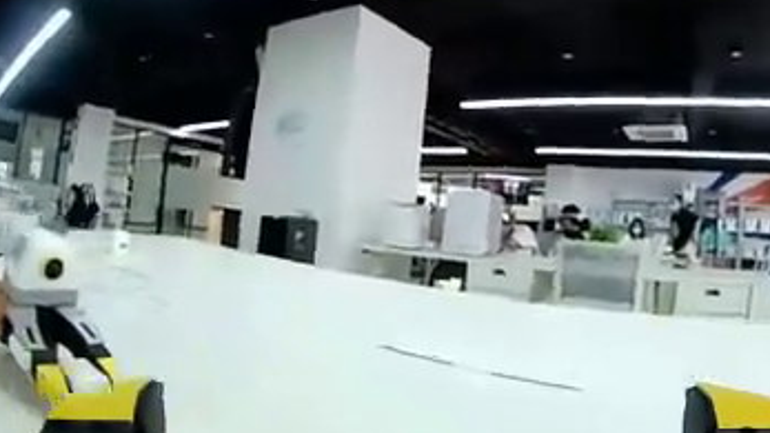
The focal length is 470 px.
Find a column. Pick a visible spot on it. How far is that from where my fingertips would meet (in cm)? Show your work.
Where the fingertips would meet: pixel (462, 381), depth: about 12.8 cm
Column: pixel (340, 103), depth: about 337.8 cm
Forward = object depth - fingertip depth = 337.8 - 12.8 = 325.0 cm
Right of the fingertips: about -62.2 cm
Down from the fingertips: about -69.3 cm
Total distance = sqrt(forward^2 + right^2 + down^2) = sqrt(325.0^2 + (-62.2)^2 + (-69.3)^2) = 338.1 cm
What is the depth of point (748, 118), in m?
4.747
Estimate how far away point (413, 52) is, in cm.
401.3
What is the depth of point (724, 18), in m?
3.020
